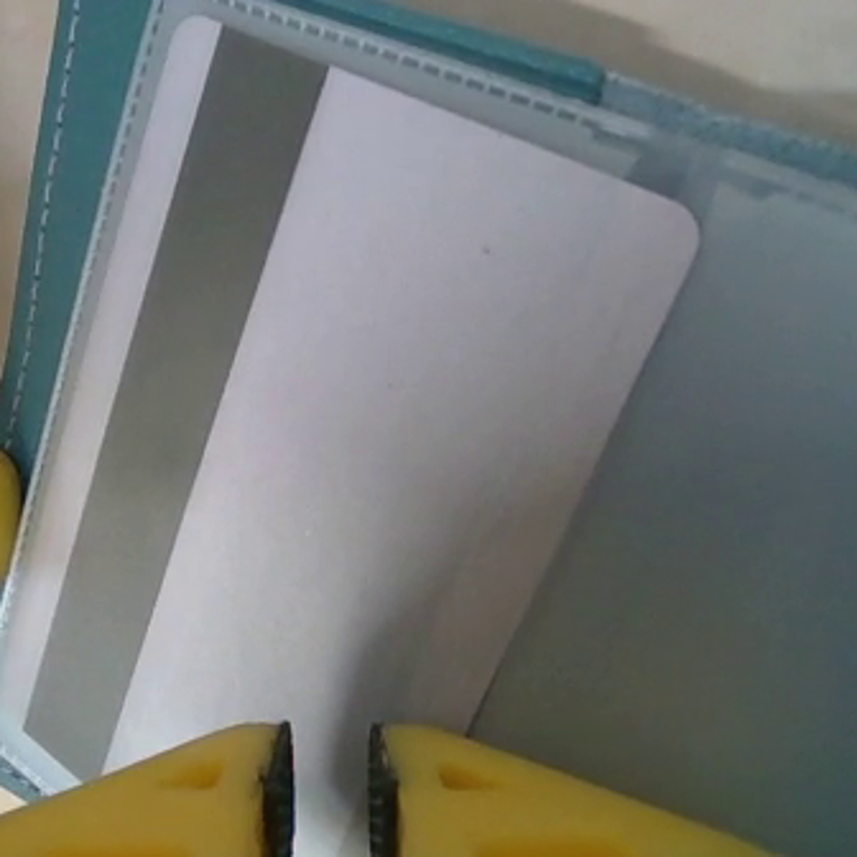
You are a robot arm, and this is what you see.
(1) Approach-axis distance from fingertips to the white credit card at (378, 386), please. Answer in a sentence.
Solution: Projected onto the approach axis, the distance from the fingertips to the white credit card at (378, 386) comes to 0.012 meters.
(2) Give the up/down error between the gripper's forward axis and the white credit card at (378, 386), measured in the wrist camera view. Answer in a sentence.
Solution: Viewed through the wrist-mounted camera, the white credit card at (378, 386) is displaced vertically from the gripper's boresight by 0.034 meters up.
